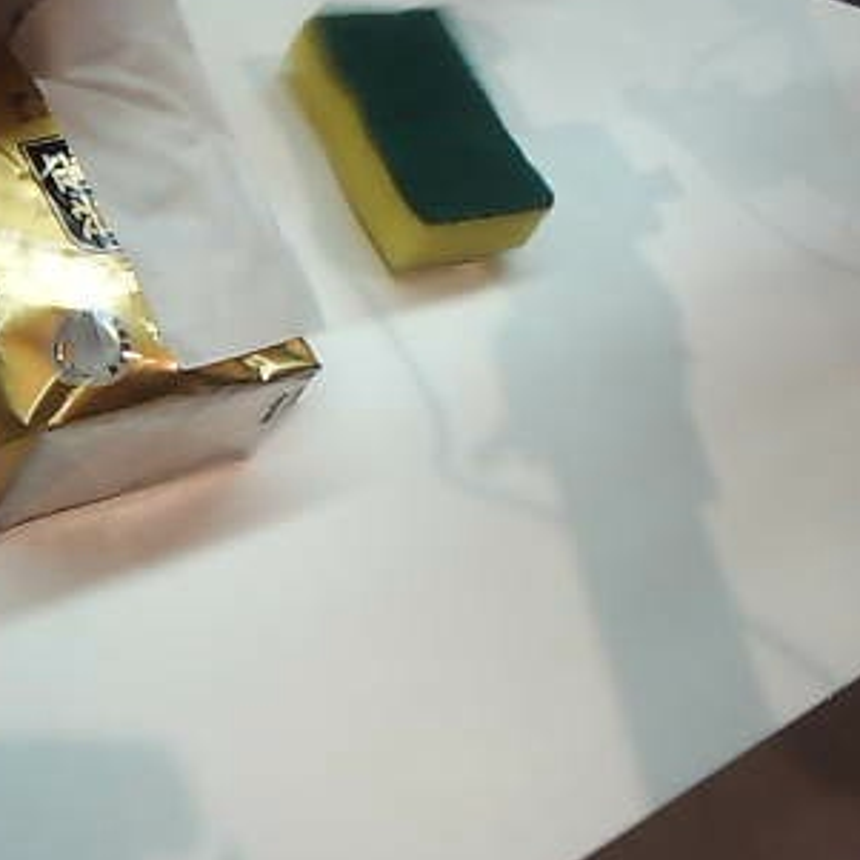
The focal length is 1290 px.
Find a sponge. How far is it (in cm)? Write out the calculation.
Position in the image: (435, 175)
Opposite edges: (341, 15), (485, 255)
Span in pixels = √((485 − 341)² + (255 − 15)²) = 280 px
Actual span ≈ 10.9 cm
Depth = focal length × actual span / span in pixels = 1290 × 10.9 / 280 = 50.2 cm
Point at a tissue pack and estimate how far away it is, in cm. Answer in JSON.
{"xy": [58, 398], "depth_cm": 34.3}
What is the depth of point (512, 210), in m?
0.502
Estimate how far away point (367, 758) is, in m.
0.398
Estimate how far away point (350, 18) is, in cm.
51.1
